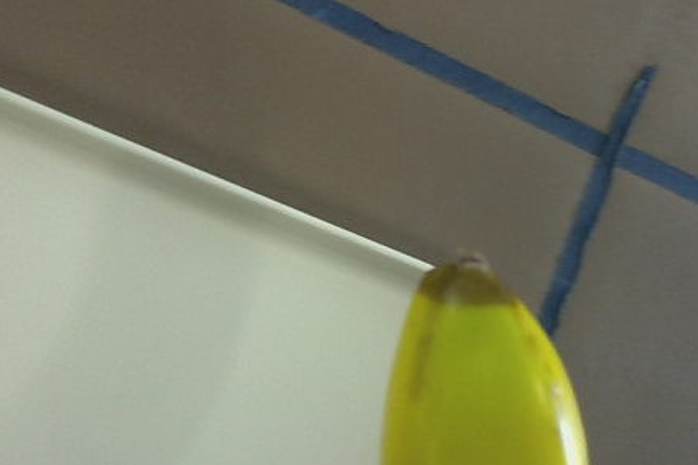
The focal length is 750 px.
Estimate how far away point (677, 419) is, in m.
0.309
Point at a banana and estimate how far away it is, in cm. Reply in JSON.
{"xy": [484, 440], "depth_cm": 13.7}
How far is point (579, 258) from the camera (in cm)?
29.8
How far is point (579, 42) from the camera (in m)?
0.298
